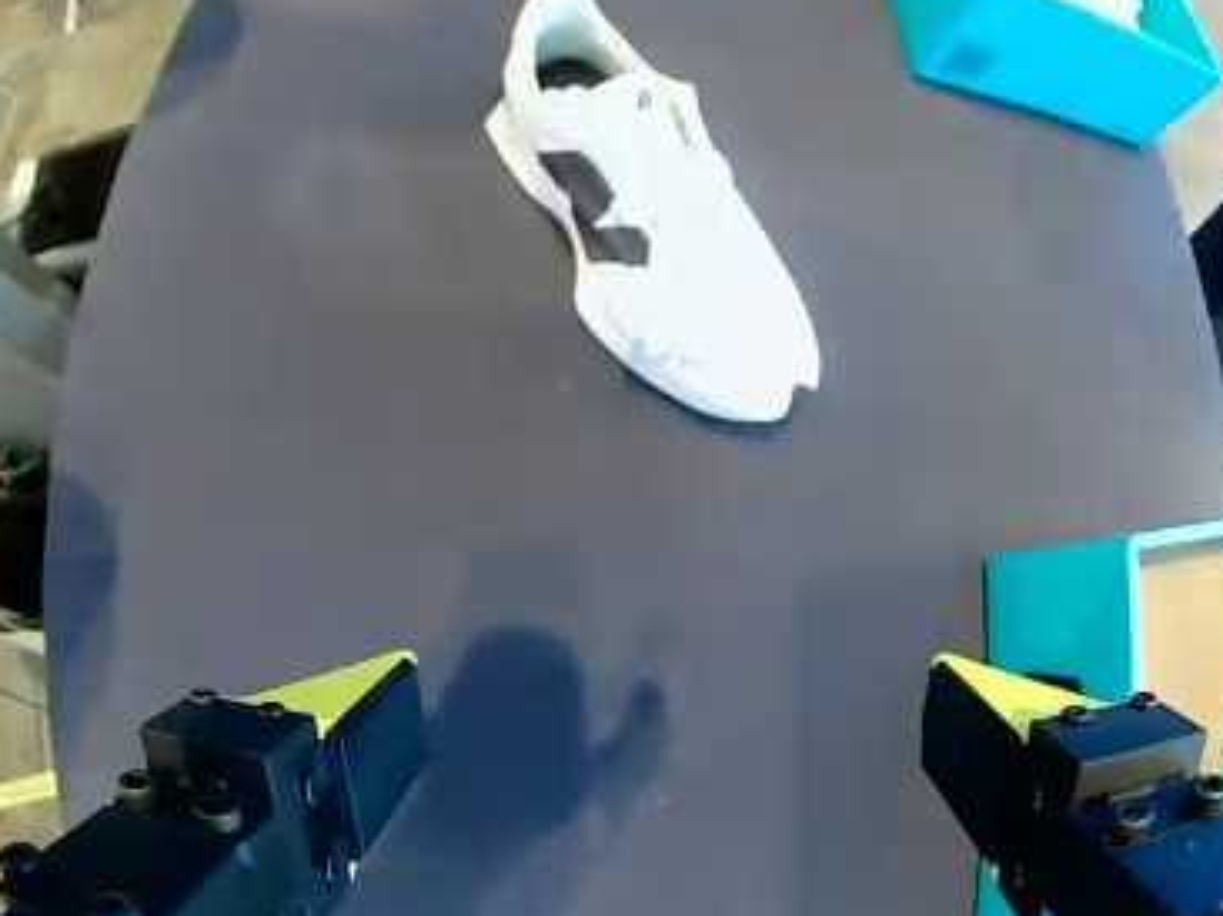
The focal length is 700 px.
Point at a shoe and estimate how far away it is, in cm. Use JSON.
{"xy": [686, 292], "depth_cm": 39.8}
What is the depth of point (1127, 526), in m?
0.480
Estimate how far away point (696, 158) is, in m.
0.403
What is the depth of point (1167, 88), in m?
0.500
